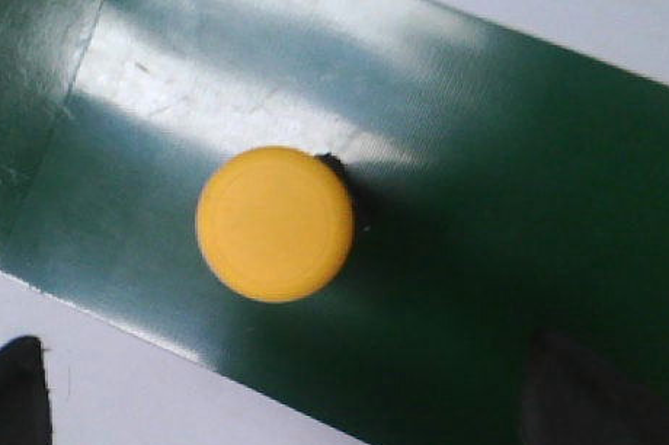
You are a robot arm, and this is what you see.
Question: Hey, how wide's the yellow button? (Unit: mm) Leave out the unit.
Answer: 32

